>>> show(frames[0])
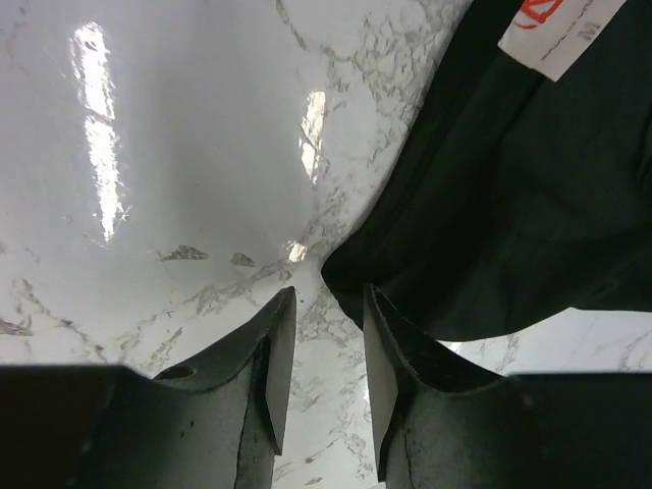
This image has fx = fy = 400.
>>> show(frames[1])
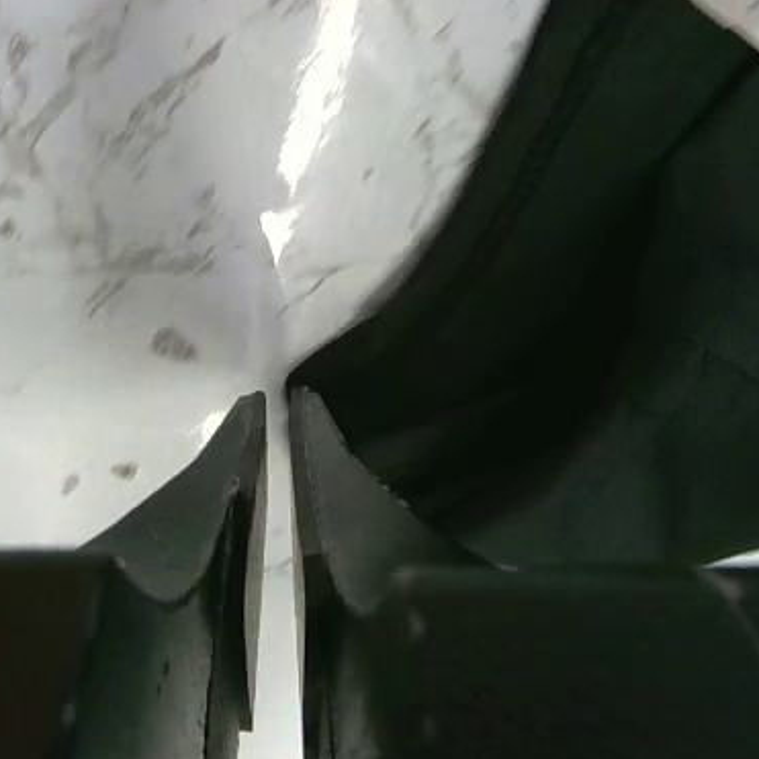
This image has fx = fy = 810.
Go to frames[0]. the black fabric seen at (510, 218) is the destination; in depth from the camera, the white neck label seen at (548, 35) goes farther
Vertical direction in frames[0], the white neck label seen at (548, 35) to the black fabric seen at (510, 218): down.
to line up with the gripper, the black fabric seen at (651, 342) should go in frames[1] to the left.
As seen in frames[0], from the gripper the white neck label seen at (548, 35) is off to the right.
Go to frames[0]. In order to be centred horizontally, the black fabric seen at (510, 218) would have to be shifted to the left.
